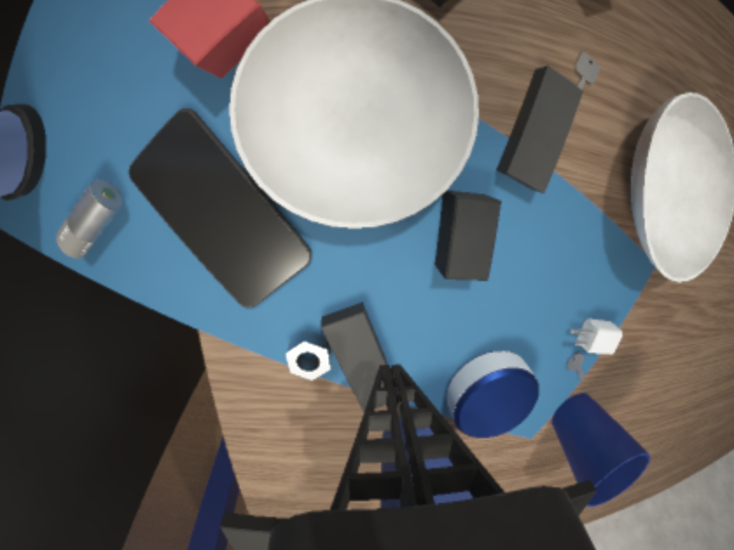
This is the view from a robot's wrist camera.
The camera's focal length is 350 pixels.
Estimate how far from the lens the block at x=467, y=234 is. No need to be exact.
approx. 22 cm
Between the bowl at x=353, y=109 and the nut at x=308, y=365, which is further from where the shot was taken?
the nut
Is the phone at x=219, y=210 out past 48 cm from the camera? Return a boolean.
false
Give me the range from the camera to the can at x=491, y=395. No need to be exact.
approx. 27 cm
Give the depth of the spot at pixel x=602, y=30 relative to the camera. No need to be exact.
approx. 19 cm
